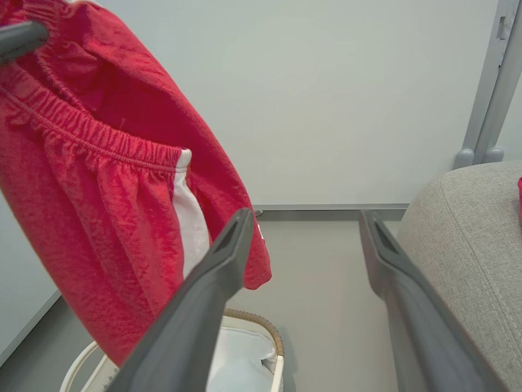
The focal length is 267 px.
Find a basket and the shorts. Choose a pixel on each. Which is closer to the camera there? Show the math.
Basket: pixel (270, 331), depth ~ 40.5 cm
Shorts: pixel (96, 206), depth ~ 15.5 cm
Comparison: 15.5 < 40.5
Answer: shorts
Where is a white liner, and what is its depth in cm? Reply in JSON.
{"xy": [245, 362], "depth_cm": 44.8}
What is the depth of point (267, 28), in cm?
51.4
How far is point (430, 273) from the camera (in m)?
0.301
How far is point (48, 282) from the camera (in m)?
0.564
